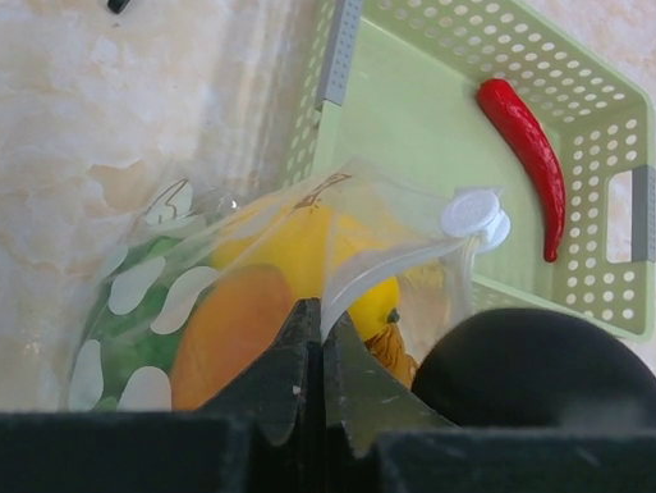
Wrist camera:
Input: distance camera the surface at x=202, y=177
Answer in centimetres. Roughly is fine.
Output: 33
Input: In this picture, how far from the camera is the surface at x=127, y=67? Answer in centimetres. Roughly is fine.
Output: 32
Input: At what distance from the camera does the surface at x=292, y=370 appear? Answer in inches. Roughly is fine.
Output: 4
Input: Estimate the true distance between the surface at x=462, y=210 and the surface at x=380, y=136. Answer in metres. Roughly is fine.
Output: 0.27
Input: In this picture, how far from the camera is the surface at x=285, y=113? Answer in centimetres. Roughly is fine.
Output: 37
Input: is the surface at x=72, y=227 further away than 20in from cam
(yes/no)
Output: No
